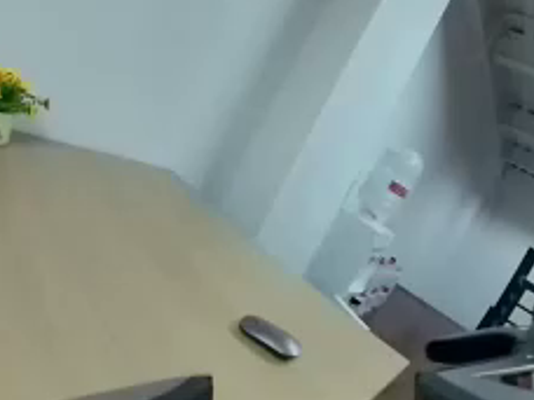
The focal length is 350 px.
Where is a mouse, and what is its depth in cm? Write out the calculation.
Position in the image: (268, 340)
Edges: (239, 318), (298, 356)
Size in the image = √((298 - 239)² + (356 - 318)²) = 70 px
True size ≈ 11.1 cm
Depth = focal length × true size / size in the image = 350 × 11.1 / 70 = 55.5 cm
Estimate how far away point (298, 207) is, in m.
1.550
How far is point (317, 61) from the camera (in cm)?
139.8
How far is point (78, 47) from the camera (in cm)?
80.6
